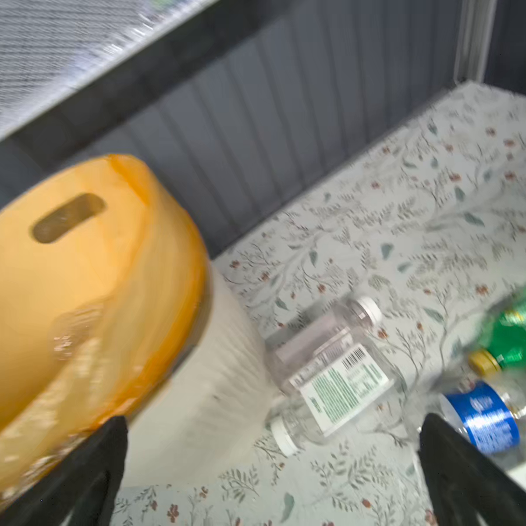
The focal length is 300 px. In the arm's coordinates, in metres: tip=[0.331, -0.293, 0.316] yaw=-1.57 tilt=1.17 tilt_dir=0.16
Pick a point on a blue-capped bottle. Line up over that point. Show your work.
Blue-capped bottle: at (506, 411)
Going straight down, the gripper lands at: (366, 489)
Offset right in the image ≈ 0.138 m
Offset up in the image ≈ 0.048 m
Image right, in the arm's axes = (cos(yaw), sin(yaw)) = (cos(-1.57), sin(-1.57)) = (0.001, -1.000)
Image up, in the arm's axes = (-sin(yaw), cos(yaw)) = (1.000, 0.001)
Move = offset right · image right + offset up · image up = 0.138 · (0.001, -1.000) + 0.048 · (1.000, 0.001) = (0.048, -0.138) m
New position = tip + move = (0.331, -0.293) + (0.048, -0.138) = (0.379, -0.431) m
Length of the move = √(0.048² + (-0.138)²) = 0.146 m
Lined up before moving (within 0.02 m)? 0.146 ≥ 0.02, so no
